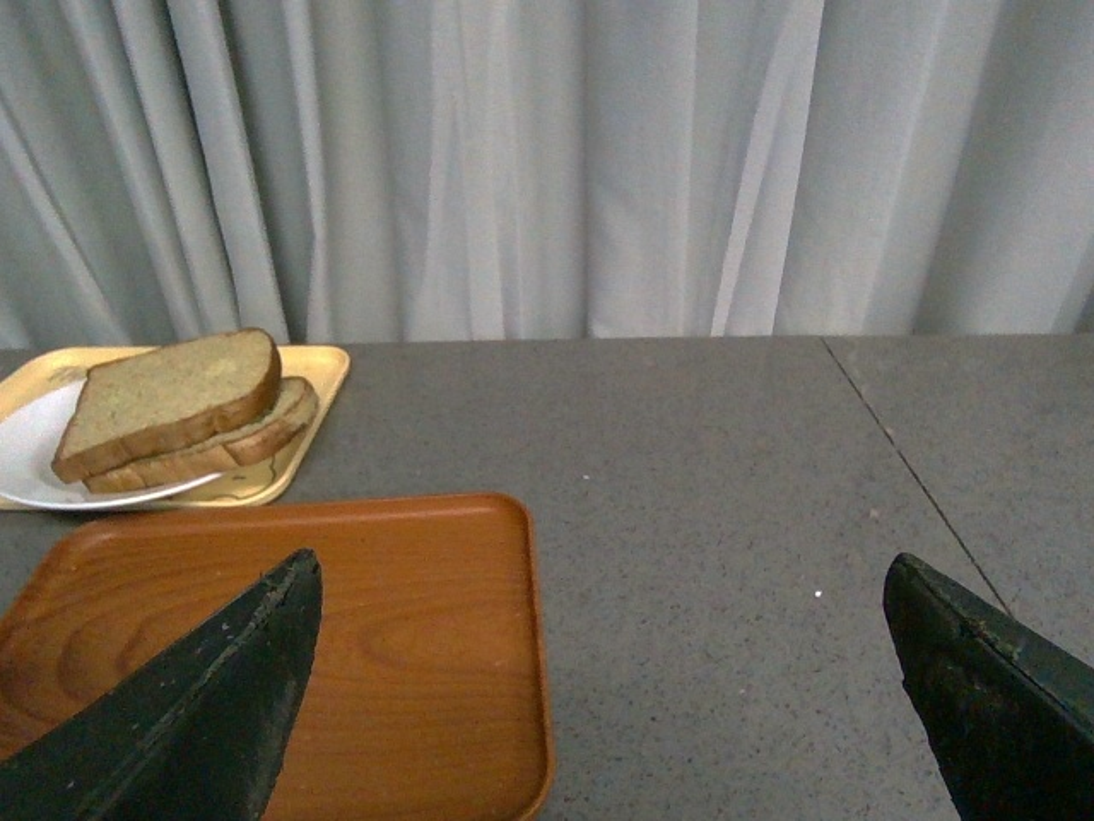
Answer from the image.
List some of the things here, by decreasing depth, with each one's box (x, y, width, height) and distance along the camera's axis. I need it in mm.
1. light yellow tray: [0, 346, 350, 164]; 647 mm
2. white curtain: [0, 0, 1094, 347]; 596 mm
3. white plate: [0, 381, 219, 130]; 545 mm
4. bread slice: [84, 376, 234, 117]; 491 mm
5. bread slice: [51, 328, 229, 154]; 470 mm
6. brown tray: [0, 494, 554, 327]; 351 mm

